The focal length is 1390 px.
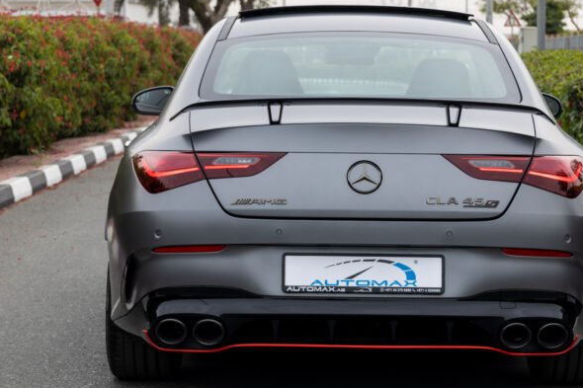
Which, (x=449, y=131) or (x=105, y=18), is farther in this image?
(x=105, y=18)

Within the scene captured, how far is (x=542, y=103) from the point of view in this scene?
508cm

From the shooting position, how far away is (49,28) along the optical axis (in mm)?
17126

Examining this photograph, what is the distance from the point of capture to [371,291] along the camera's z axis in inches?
179

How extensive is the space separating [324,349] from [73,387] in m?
1.10

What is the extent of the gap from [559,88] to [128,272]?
43.2 feet

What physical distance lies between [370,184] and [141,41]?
20642mm

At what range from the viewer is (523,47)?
4394 centimetres

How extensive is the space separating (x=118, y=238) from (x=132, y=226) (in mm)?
130

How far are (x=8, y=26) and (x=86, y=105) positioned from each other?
4.07 meters

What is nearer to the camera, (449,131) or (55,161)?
(449,131)

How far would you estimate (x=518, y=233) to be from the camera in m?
4.55

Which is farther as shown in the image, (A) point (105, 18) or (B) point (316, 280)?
(A) point (105, 18)

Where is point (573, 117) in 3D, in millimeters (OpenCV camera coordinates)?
(3404, -919, 16582)

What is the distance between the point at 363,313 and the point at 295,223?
37cm

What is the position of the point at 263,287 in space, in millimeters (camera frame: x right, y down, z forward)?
(-92, 308, 4557)

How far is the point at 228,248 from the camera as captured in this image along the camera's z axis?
4.59 metres

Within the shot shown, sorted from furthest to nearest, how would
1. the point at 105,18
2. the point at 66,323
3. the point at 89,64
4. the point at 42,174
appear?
the point at 105,18, the point at 89,64, the point at 42,174, the point at 66,323

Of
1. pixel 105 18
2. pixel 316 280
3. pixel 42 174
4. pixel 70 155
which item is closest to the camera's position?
pixel 316 280

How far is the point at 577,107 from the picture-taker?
1641 centimetres

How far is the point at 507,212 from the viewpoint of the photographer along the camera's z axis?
4558 millimetres

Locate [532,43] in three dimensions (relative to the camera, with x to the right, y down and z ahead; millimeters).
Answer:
(8181, -5113, 46812)

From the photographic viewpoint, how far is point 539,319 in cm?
458
